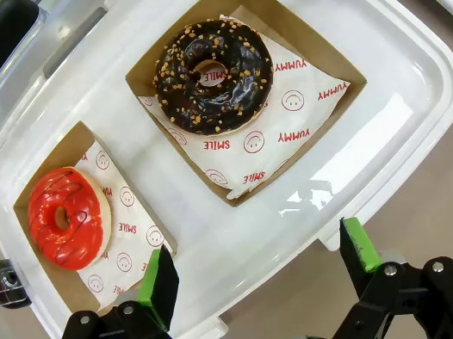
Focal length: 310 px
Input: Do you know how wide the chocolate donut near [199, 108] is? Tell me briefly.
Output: About 8.9 cm.
